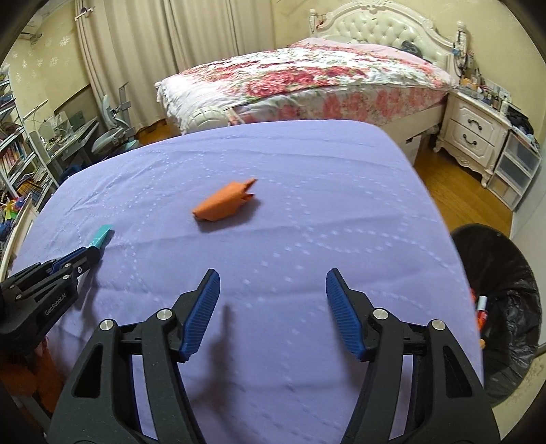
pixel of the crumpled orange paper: 224,203
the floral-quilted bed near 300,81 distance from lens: 495 mm.
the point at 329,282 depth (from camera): 110 mm.
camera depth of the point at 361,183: 180 mm.
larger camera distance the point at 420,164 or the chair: The chair.
